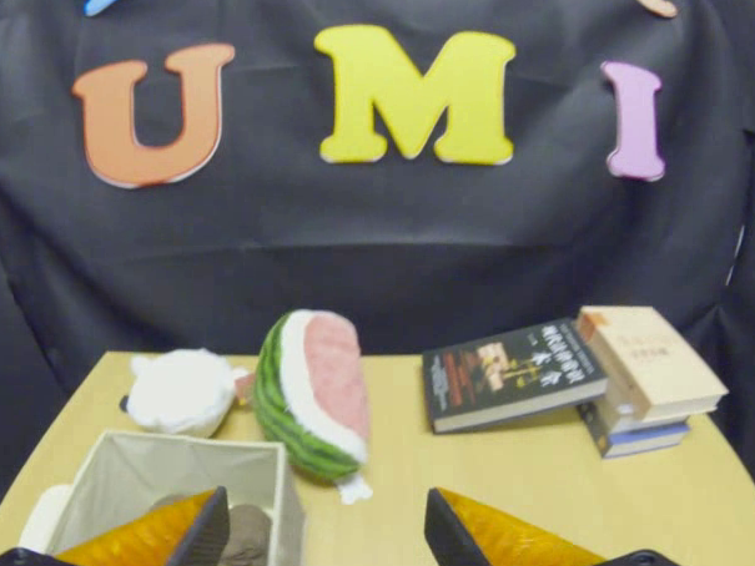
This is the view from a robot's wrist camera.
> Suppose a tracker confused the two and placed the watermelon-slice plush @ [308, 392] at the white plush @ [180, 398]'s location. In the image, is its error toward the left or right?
Left.
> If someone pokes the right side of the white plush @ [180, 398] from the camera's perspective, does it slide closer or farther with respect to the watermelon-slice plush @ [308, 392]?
Farther.
